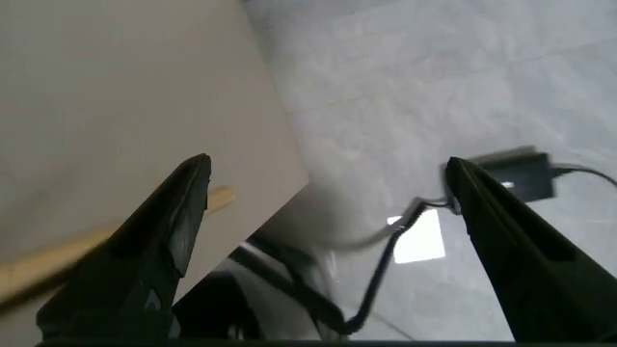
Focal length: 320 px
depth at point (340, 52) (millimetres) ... 711
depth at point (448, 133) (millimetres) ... 693
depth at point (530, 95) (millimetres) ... 660
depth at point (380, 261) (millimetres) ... 759
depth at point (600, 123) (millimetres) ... 646
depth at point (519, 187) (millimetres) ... 649
